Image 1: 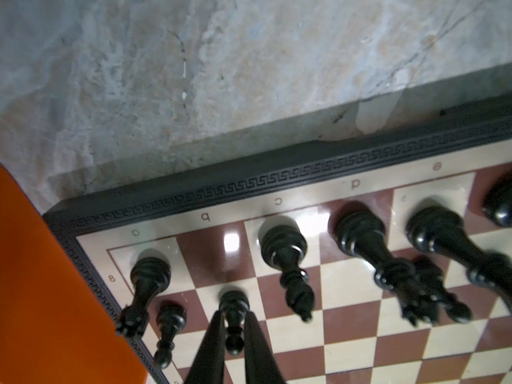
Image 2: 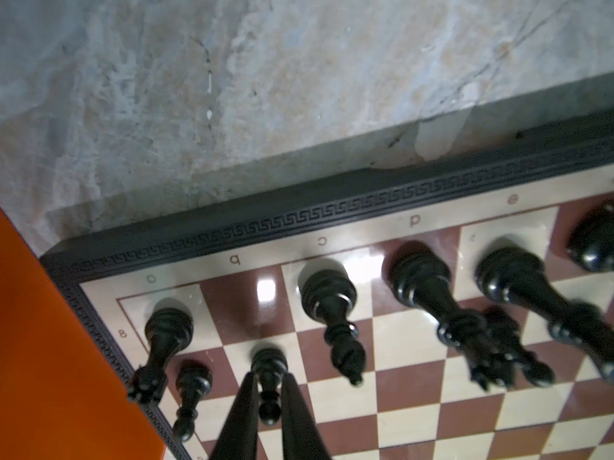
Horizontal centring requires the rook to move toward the right.
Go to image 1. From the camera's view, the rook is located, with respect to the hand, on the left.
